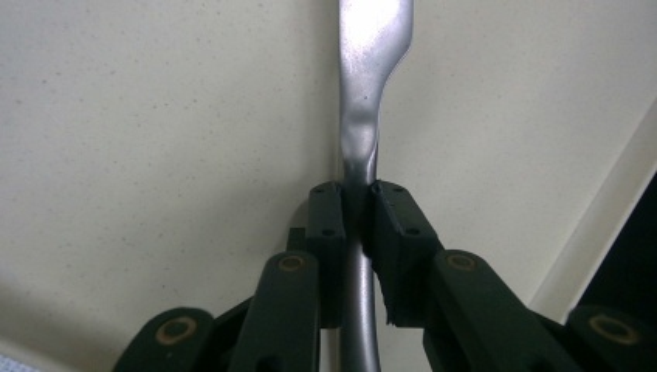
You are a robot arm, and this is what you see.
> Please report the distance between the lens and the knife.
I'd say 8.7 centimetres.
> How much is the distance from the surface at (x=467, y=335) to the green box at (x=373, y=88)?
I can't answer that: there isn't a green box in the photo.
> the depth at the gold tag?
This image doesn't seem to have a gold tag in it.
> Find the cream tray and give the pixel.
(x=157, y=155)
